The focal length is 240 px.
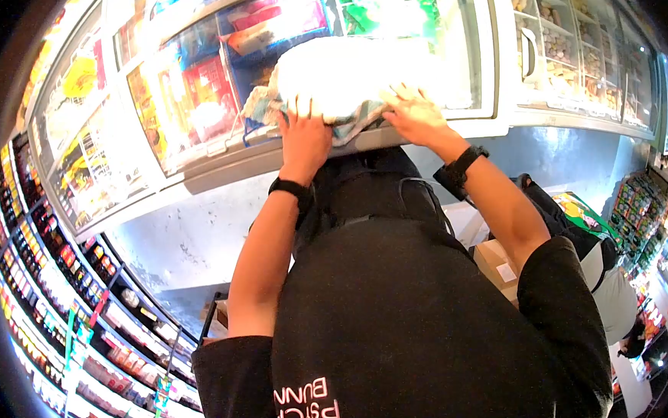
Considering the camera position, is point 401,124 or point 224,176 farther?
point 224,176

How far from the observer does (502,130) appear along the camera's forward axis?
1.451 feet

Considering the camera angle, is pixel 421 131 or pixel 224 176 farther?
pixel 224 176

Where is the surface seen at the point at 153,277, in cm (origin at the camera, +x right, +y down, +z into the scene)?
(-199.0, 70.3, 193.3)

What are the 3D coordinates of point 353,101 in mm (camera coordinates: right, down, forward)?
(34, -203, 411)

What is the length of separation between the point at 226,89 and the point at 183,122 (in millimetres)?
165

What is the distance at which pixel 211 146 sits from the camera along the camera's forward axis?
52.1 cm

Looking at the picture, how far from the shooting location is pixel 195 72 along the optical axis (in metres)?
0.545

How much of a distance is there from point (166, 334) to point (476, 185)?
3342mm

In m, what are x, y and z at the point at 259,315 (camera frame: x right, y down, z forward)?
(-0.087, 0.120, 0.240)

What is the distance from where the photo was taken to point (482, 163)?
0.290m

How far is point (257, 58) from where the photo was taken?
1.603 ft

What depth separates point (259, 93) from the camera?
0.396m

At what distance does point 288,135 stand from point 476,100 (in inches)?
16.57

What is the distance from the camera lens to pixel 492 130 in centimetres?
44.1

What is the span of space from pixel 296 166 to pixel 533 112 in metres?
0.689

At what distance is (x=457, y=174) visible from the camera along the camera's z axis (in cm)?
32.1

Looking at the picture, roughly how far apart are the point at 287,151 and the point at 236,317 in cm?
28.5

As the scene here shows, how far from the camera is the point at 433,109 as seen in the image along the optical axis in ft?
1.196

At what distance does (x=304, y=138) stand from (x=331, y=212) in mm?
137
